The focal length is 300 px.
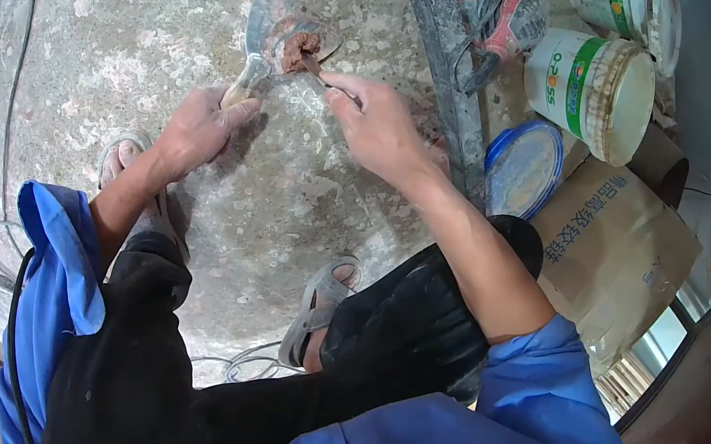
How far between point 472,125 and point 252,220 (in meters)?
0.345

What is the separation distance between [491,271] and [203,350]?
0.687 meters

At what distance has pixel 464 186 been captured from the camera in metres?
0.391

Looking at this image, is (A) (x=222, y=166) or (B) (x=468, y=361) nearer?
(B) (x=468, y=361)

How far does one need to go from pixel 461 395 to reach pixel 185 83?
0.514 meters

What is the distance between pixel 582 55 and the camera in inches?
12.50

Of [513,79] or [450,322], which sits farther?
[513,79]

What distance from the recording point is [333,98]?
0.287 metres

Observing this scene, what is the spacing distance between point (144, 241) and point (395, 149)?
0.318m

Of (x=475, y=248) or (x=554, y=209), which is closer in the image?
(x=475, y=248)

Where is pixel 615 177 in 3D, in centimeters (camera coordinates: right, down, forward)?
(68.9, -11.9, 56.4)

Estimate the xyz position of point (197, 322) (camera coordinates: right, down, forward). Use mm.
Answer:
(-338, 216, 553)

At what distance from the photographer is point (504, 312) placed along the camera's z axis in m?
0.256

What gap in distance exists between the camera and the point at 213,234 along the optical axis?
44.3 centimetres

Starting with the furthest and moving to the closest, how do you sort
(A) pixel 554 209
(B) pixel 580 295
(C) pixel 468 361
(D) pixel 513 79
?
1. (A) pixel 554 209
2. (B) pixel 580 295
3. (D) pixel 513 79
4. (C) pixel 468 361

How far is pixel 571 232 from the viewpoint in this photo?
0.578 m

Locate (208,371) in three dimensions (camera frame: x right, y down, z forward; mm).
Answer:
(-404, 415, 686)

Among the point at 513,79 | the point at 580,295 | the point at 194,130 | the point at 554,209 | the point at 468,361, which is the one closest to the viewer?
the point at 194,130

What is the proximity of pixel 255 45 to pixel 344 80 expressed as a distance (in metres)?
0.111

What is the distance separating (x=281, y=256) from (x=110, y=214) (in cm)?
34.6

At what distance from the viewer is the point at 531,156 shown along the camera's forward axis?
56.9 cm

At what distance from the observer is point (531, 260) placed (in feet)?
1.111

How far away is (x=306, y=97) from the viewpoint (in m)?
0.366
